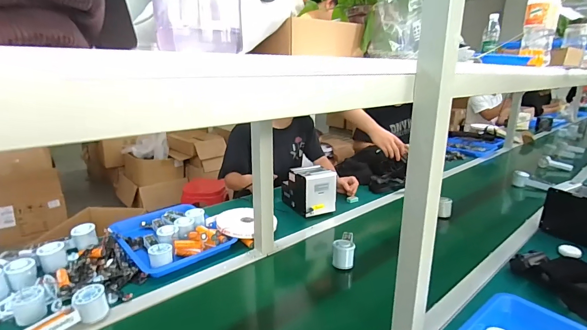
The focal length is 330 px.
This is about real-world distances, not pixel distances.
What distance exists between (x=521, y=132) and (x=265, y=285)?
201.9cm

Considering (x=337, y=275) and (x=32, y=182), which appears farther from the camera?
(x=32, y=182)

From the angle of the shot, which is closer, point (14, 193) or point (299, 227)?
point (299, 227)

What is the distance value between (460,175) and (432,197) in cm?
213.4

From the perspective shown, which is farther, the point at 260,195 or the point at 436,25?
the point at 260,195

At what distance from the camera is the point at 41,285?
70.0 centimetres

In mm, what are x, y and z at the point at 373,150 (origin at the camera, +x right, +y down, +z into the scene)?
(372, -68, 1558)

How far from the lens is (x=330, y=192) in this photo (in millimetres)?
1132

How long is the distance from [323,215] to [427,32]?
790 millimetres

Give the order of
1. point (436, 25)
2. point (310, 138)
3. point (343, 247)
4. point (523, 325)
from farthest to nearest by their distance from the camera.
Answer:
point (310, 138) > point (343, 247) > point (523, 325) > point (436, 25)

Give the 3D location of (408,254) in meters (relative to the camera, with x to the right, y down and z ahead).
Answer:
(0.185, 0.144, 0.536)

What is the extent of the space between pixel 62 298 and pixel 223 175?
0.838 metres

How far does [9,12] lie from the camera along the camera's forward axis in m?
0.213

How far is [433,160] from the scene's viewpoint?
48.4 cm

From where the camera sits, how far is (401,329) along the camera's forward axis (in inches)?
22.52

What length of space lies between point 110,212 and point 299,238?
147.1 centimetres

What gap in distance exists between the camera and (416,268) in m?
0.532

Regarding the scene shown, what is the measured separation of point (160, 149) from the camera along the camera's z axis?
9.098 feet

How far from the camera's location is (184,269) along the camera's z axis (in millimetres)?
842

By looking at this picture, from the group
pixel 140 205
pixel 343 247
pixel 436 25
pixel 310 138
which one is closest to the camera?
pixel 436 25

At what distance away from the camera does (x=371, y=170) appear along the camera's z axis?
1.451m

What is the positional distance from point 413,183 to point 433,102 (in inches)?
4.88

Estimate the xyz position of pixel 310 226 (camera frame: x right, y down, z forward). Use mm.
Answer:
(55, 197, 1065)
